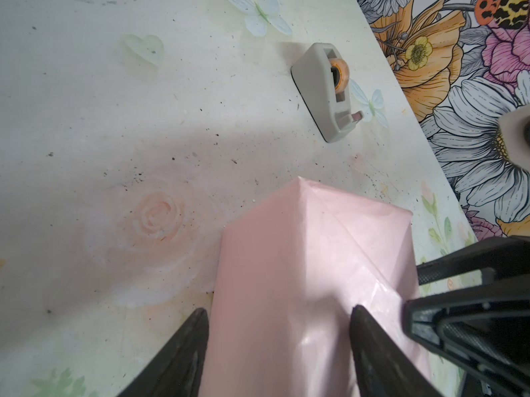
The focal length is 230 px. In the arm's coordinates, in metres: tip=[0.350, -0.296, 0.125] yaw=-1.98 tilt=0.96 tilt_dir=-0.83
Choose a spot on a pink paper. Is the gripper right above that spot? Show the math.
Pink paper: pixel (318, 252)
Where the gripper would land: (278, 323)
Error right in the picture ~ 0.010 m
Error up in the picture ~ 0.026 m
Picture right, in the arm's axes = (cos(yaw), sin(yaw)) = (cos(-1.98), sin(-1.98)) = (-0.398, -0.917)
Picture up, in the arm's axes = (-sin(yaw), cos(yaw)) = (0.917, -0.398)
Move = error right * picture right + error up * picture up = 0.010 * (-0.398, -0.917) + 0.026 * (0.917, -0.398) = (0.020, -0.020) m
Goal = tip + move = (0.350, -0.296) + (0.020, -0.020) = (0.370, -0.316) m
Distance to move = sqrt(0.020**2 + (-0.020)**2) = 0.028 m
Lined up (within 0.02 m)? 0.028 >= 0.02, so no
